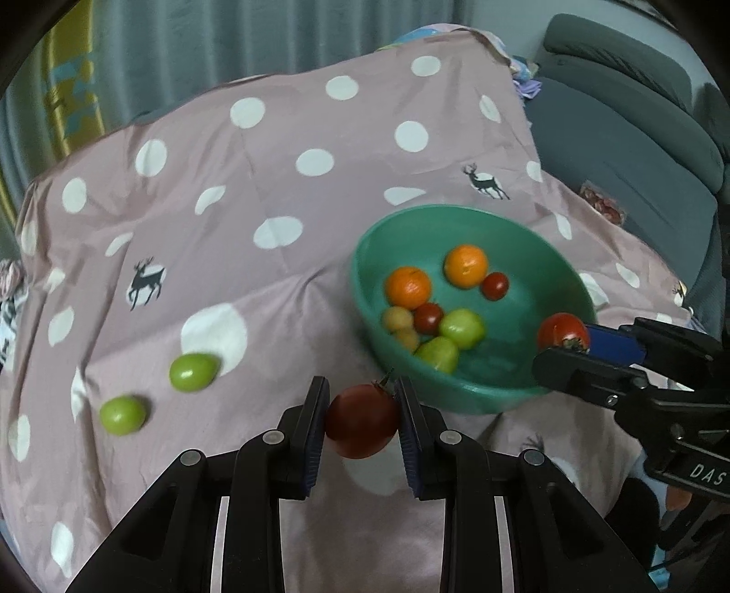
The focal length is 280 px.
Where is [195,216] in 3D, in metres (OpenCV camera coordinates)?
(-0.273, -0.156, 0.384)

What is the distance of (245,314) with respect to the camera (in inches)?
9.64

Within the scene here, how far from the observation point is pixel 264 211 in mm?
381

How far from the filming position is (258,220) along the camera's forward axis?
36.8 centimetres

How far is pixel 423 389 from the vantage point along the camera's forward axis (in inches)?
6.67

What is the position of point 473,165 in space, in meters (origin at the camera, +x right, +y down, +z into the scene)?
(0.224, -0.295, 0.482)

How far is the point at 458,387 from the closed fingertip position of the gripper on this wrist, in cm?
5.3

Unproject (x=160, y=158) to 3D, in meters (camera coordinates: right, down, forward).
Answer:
(-0.369, -0.280, 0.358)

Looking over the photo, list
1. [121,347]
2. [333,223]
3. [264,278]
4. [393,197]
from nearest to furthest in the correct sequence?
[121,347]
[264,278]
[333,223]
[393,197]

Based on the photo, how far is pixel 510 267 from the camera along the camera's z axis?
276 millimetres

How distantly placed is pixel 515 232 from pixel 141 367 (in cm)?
39.7

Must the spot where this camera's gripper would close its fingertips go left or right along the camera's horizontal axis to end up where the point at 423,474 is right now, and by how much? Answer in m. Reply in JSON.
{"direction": "right", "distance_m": 0.017}

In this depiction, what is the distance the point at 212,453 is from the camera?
180 millimetres

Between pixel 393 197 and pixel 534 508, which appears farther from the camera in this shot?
pixel 393 197

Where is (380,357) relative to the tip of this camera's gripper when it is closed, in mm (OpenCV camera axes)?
(13, -2, 67)

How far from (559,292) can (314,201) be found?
349 millimetres

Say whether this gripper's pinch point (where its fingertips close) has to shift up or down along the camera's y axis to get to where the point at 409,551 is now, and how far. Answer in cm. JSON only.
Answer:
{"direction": "down", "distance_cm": 11.2}

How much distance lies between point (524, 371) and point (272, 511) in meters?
0.241

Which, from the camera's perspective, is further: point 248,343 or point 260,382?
point 248,343

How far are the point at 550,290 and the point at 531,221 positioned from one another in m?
0.252

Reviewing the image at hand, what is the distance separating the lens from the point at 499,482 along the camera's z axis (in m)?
0.061

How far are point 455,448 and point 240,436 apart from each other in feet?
0.598

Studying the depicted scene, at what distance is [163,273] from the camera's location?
0.999ft

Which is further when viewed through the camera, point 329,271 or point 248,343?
point 329,271

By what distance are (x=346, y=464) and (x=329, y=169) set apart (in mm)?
457

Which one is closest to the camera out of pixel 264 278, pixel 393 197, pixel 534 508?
pixel 534 508

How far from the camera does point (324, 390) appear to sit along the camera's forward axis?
110 mm
